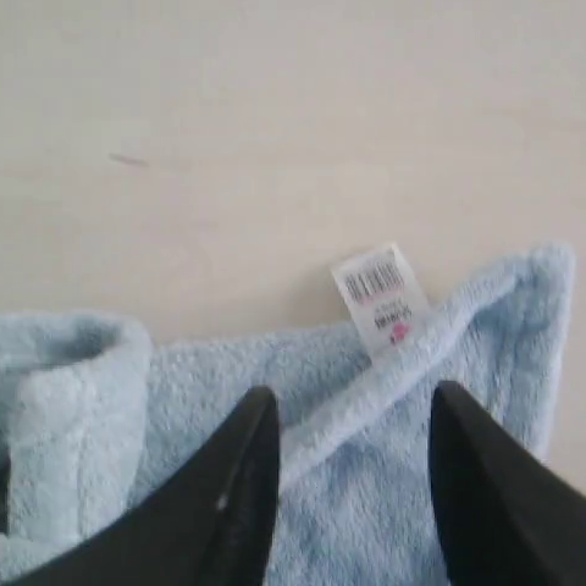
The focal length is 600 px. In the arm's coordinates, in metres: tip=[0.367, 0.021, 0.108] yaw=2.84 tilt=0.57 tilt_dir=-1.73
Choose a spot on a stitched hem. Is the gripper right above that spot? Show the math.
Stitched hem: pixel (453, 320)
Where the gripper would land: (371, 412)
Gap right in the image ≈ 0.030 m
Gap up in the image ≈ 0.034 m
Image right, in the arm's axes = (cos(yaw), sin(yaw)) = (cos(2.84), sin(2.84)) = (-0.955, 0.297)
Image up, in the arm's axes = (-sin(yaw), cos(yaw)) = (-0.297, -0.955)
Move = gap right × image right + gap up × image up = 0.030 × (-0.955, 0.297) + 0.034 × (-0.297, -0.955) = (-0.039, -0.024) m
Target = tip + move = (0.367, 0.021) + (-0.039, -0.024) = (0.328, -0.003) m
Length of the move = √((-0.039)² + (-0.024)²) = 0.046 m
Lined up (within 0.02 m)? 0.046 ≥ 0.02, so no
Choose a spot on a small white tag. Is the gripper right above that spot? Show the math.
Small white tag: pixel (380, 297)
Where the gripper would land: (371, 412)
Gap right in the image ≈ 0.002 m
Gap up in the image ≈ 0.043 m
Image right, in the arm's axes = (cos(yaw), sin(yaw)) = (cos(2.84), sin(2.84)) = (-0.955, 0.297)
Image up, in the arm's axes = (-sin(yaw), cos(yaw)) = (-0.297, -0.955)
Move = gap right × image right + gap up × image up = 0.002 × (-0.955, 0.297) + 0.043 × (-0.297, -0.955) = (-0.015, -0.040) m
Target = tip + move = (0.367, 0.021) + (-0.015, -0.040) = (0.352, -0.019) m
Length of the move = √((-0.015)² + (-0.040)²) = 0.043 m
Lined up (within 0.02 m)? 0.043 ≥ 0.02, so no
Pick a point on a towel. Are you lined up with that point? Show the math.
Towel: pixel (355, 490)
Where the gripper would land: (371, 412)
Gap right in the image ≈ -0.005 m
Gap up in the image ≈ -0.028 m
Image right, in the arm's axes = (cos(yaw), sin(yaw)) = (cos(2.84), sin(2.84)) = (-0.955, 0.297)
Image up, in the arm's axes = (-sin(yaw), cos(yaw)) = (-0.297, -0.955)
Move = gap right × image right + gap up × image up = -0.005 × (-0.955, 0.297) + (-0.028) × (-0.297, -0.955) = (0.013, 0.025) m
Target = tip + move = (0.367, 0.021) + (0.013, 0.025) = (0.380, 0.046) m
Length of the move = √(0.013² + 0.025²) = 0.028 m
Lined up (within 0.02 m)? 0.028 ≥ 0.02, so no
